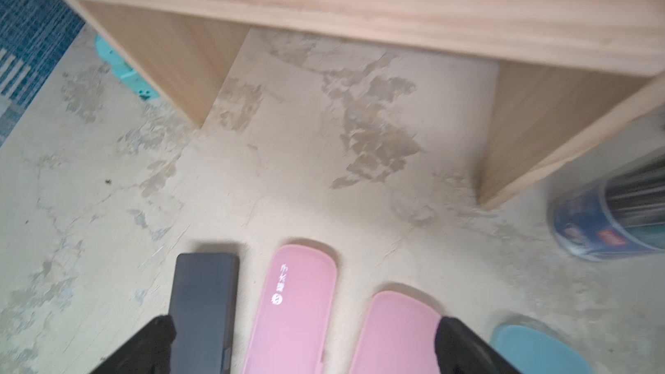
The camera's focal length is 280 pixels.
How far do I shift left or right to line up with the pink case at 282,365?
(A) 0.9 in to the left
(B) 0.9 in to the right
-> A
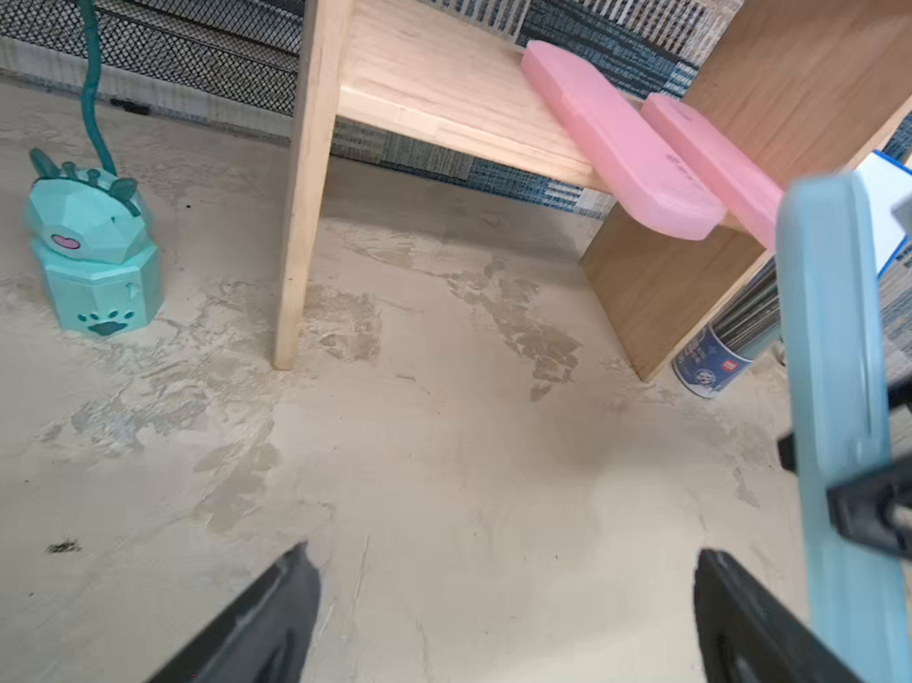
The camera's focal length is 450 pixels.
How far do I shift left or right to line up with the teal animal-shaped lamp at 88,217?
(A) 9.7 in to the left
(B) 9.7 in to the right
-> A
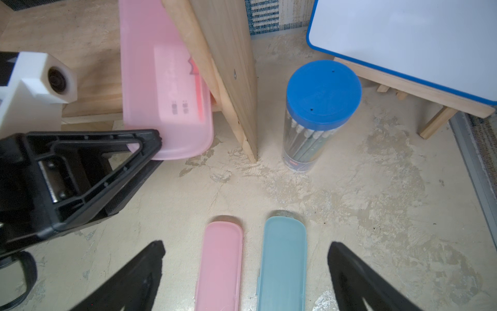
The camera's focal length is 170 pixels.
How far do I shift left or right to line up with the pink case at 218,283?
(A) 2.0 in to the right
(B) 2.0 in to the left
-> B
